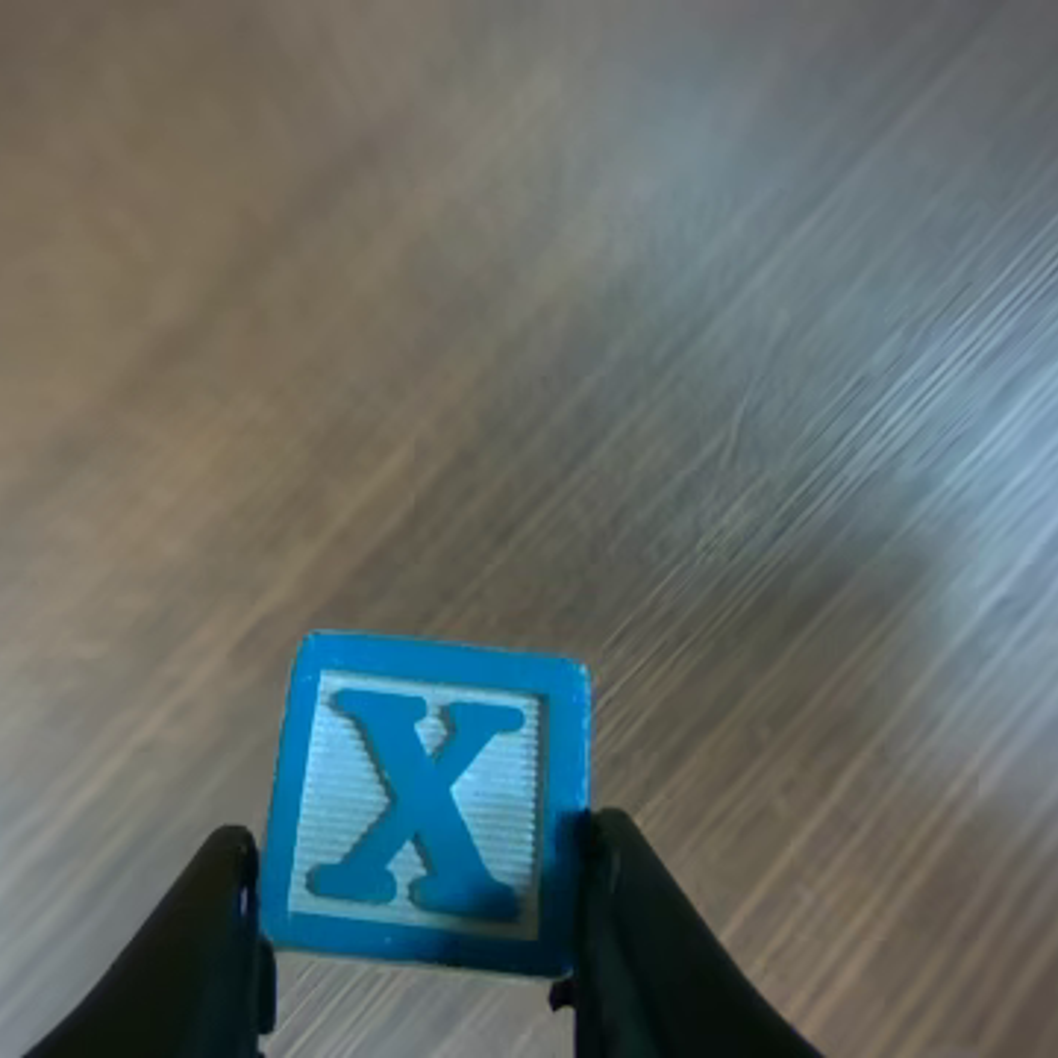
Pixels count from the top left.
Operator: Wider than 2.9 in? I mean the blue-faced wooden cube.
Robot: No
